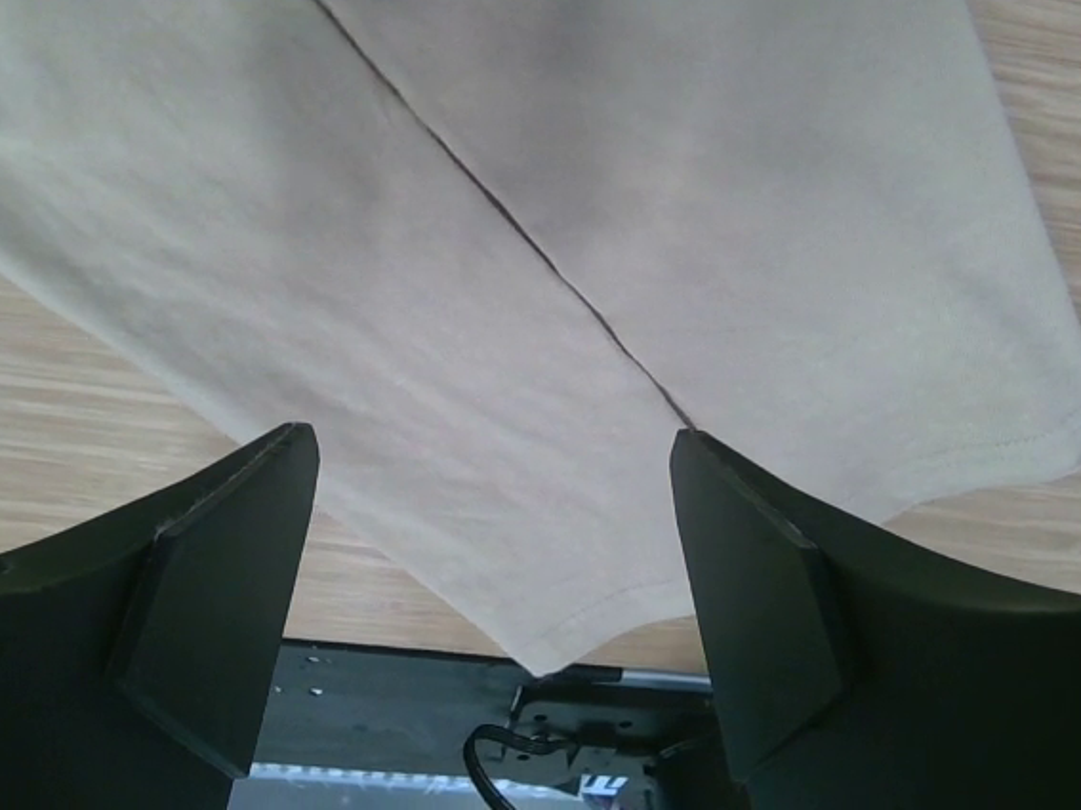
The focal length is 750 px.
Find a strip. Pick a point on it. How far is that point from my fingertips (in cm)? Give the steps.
Where the fingertips would meet: pixel (488, 442), depth ≈ 14.9 cm
Strip: pixel (652, 124), depth ≈ 18.1 cm
Ahead = object depth - fingertip depth = 18.1 - 14.9 = 3.2 cm
Right of the fingertips ≈ 3.9 cm
Down from the fingertips ≈ -7.3 cm
Straight-line distance = √(ahead² + right² + down²) = √(3.2² + 3.9² + (-7.3)²) = 8.9 cm
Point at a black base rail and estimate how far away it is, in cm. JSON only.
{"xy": [464, 717], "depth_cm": 35.3}
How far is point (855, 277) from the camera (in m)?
0.209
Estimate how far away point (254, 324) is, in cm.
21.6
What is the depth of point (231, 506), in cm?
10.5
